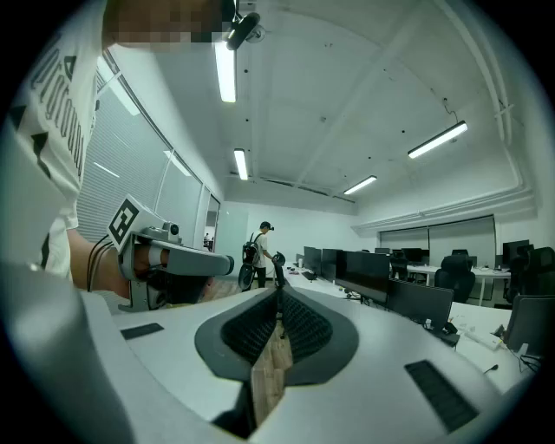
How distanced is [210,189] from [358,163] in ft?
13.02

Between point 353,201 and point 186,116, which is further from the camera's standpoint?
point 353,201

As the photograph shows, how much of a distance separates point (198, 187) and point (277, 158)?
7.499ft

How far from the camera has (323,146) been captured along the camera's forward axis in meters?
2.61

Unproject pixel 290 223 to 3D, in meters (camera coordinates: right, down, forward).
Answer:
(0.351, 0.026, 4.411)

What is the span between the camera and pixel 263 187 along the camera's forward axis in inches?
178.56

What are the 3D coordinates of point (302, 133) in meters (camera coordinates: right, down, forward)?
(0.500, -1.971, 2.567)

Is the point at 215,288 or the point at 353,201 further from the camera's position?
the point at 353,201

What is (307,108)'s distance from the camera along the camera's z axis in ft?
6.33

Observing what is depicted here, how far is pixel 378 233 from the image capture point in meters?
4.08

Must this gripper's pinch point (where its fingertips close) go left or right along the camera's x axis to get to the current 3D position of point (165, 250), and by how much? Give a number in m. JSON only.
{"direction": "left", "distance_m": 0.139}

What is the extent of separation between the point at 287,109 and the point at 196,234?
306.6 centimetres

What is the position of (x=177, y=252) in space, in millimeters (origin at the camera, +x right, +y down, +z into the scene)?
(-123, 36, 132)

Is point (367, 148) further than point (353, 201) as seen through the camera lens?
No

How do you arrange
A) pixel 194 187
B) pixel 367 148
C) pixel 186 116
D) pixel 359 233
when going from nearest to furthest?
1. pixel 186 116
2. pixel 194 187
3. pixel 367 148
4. pixel 359 233

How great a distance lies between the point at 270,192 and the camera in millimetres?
4551

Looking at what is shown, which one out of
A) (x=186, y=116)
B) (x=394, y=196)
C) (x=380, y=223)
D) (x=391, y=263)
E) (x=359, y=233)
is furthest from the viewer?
(x=359, y=233)

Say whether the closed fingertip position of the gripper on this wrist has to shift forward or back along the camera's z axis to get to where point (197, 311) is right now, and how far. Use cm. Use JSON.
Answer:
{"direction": "back", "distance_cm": 5.4}

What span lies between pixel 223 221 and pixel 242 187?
1.34 meters

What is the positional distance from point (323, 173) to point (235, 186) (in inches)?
116.90

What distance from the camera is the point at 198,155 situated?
7.146ft

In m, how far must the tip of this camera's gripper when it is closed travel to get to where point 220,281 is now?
4.17

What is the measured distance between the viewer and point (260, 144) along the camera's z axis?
9.990ft

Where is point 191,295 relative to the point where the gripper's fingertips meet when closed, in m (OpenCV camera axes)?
(-0.129, 0.059, 0.057)

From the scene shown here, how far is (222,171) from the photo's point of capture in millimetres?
3657

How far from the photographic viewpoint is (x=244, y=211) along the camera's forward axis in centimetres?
420.5

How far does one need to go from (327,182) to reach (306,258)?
3.23 meters
